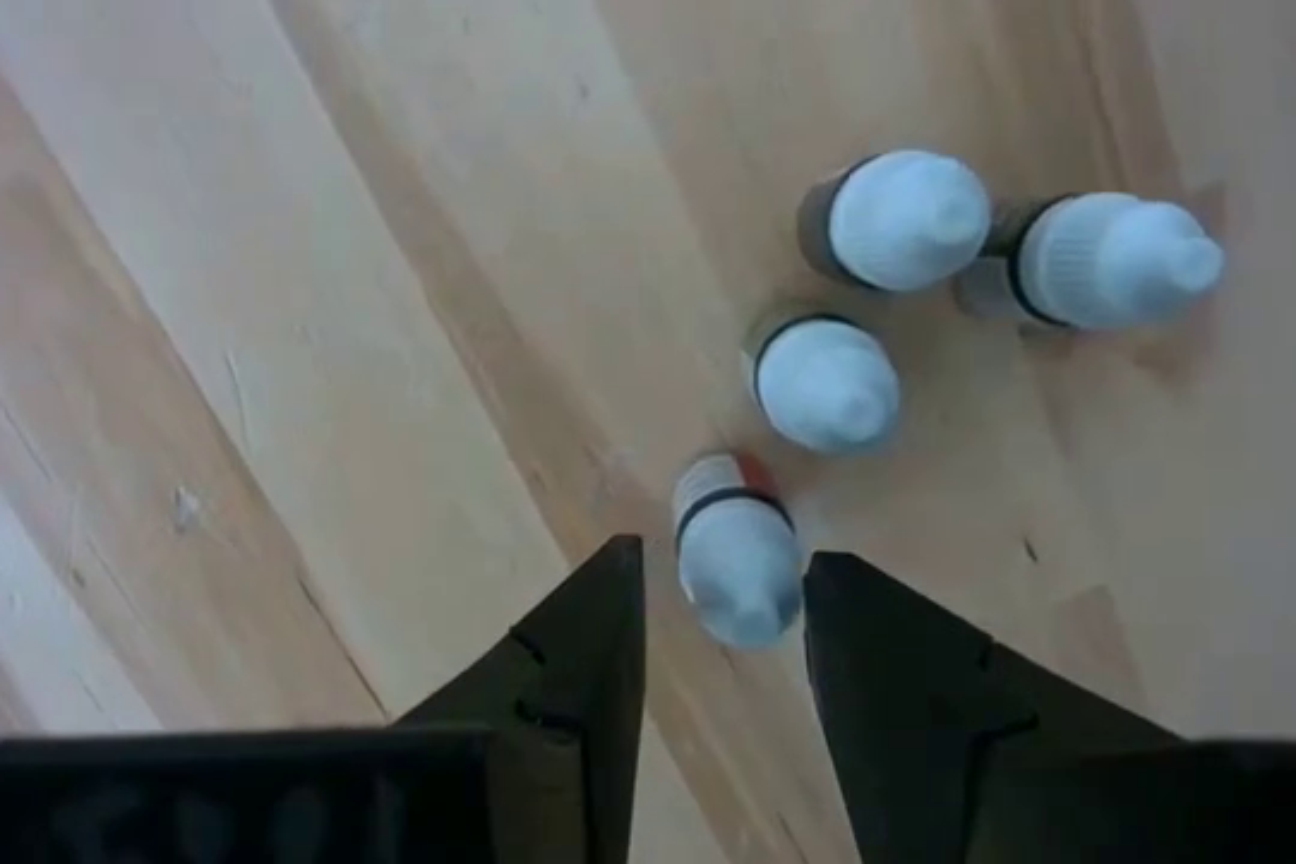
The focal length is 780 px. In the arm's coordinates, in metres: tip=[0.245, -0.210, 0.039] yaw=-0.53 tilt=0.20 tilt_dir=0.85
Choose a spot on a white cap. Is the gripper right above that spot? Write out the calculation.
White cap: at (910, 214)
Spot straight below the gripper: (736, 574)
Gap right in the image ≈ 0.017 m
Gap up in the image ≈ 0.047 m
Image right, in the arm's axes = (cos(yaw), sin(yaw)) = (cos(-0.53), sin(-0.53)) = (0.863, -0.506)
Image up, in the arm's axes = (-sin(yaw), cos(yaw)) = (0.506, 0.863)
Move = gap right × image right + gap up × image up = 0.017 × (0.863, -0.506) + 0.047 × (0.506, 0.863) = (0.038, 0.032) m
Goal = tip + move = (0.245, -0.210) + (0.038, 0.032) = (0.283, -0.178) m
Length of the move = √(0.038² + 0.032²) = 0.050 m
Lined up (within 0.02 m)? 0.050 ≥ 0.02, so no
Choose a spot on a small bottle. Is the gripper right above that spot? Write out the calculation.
Small bottle: at (1102, 260)
Spot straight below the gripper: (736, 574)
Gap right in the image ≈ 0.042 m
Gap up in the image ≈ 0.042 m
Image right, in the arm's axes = (cos(yaw), sin(yaw)) = (cos(-0.53), sin(-0.53)) = (0.863, -0.506)
Image up, in the arm's axes = (-sin(yaw), cos(yaw)) = (0.506, 0.863)
Move = gap right × image right + gap up × image up = 0.042 × (0.863, -0.506) + 0.042 × (0.506, 0.863) = (0.057, 0.015) m
Goal = tip + move = (0.245, -0.210) + (0.057, 0.015) = (0.302, -0.195) m
Length of the move = √(0.057² + 0.015²) = 0.059 m
Lined up (within 0.02 m)? 0.059 ≥ 0.02, so no
